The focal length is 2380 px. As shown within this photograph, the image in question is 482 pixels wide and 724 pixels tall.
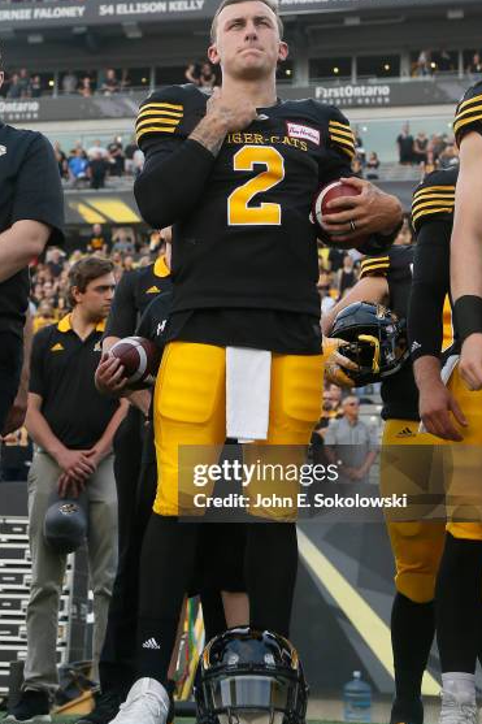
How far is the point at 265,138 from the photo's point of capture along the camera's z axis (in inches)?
239

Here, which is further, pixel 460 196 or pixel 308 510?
pixel 308 510

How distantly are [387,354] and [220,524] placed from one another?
72 cm

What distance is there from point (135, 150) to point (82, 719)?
48.7 m

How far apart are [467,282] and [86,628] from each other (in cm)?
816

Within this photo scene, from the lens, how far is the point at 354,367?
22.9 feet

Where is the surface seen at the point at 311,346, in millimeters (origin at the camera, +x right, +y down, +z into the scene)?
(172, -38, 5824)

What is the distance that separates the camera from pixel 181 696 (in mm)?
11484

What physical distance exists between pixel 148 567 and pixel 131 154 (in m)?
50.9

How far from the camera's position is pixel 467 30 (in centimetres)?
6299

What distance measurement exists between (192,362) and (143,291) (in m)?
2.78

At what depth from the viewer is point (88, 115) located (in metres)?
60.9

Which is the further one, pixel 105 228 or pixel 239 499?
pixel 105 228

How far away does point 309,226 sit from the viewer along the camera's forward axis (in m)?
6.06

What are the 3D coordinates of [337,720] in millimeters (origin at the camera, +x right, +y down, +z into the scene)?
(445, 1659, 11016)

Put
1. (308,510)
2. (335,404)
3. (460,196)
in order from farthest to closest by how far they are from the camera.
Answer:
1. (335,404)
2. (308,510)
3. (460,196)

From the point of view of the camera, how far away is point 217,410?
5657 millimetres

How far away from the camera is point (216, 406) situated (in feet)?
18.5

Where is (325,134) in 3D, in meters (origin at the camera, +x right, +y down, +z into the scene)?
(0.22, -0.60, 6.29)

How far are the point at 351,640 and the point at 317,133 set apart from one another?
22.8ft

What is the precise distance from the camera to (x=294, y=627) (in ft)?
42.9

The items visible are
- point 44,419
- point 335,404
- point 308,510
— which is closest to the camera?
point 308,510

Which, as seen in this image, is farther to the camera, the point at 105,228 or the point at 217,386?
the point at 105,228
